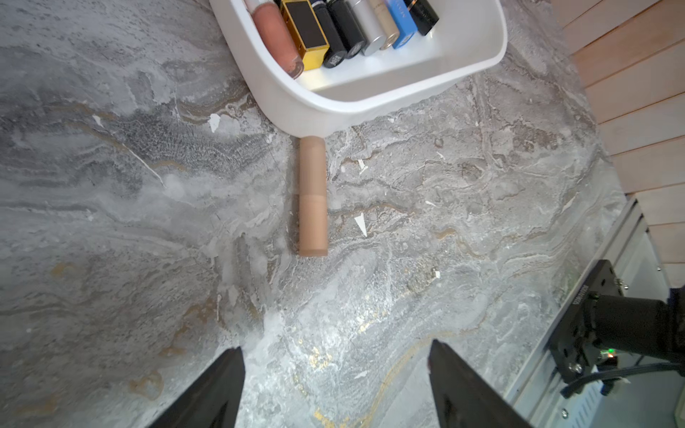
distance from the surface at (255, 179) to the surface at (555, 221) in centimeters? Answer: 39.4
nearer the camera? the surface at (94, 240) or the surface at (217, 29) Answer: surface at (94, 240)
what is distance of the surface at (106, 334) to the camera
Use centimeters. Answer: 12.7
